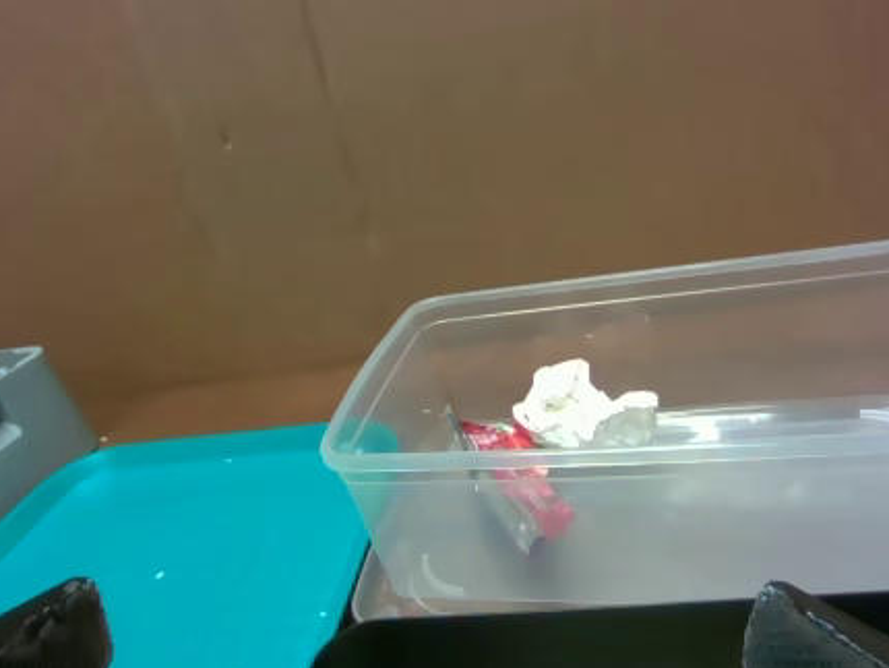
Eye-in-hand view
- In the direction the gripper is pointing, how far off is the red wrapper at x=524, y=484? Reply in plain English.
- The approach-axis offset between the TCP and the red wrapper at x=524, y=484 is 16.4 centimeters.
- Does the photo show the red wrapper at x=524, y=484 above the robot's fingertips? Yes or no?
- Yes.
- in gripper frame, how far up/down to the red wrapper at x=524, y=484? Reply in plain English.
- In the gripper's own frame, the vertical correction needed to align with the red wrapper at x=524, y=484 is 8.9 centimeters down.
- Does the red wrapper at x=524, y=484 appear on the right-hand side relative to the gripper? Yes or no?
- Yes
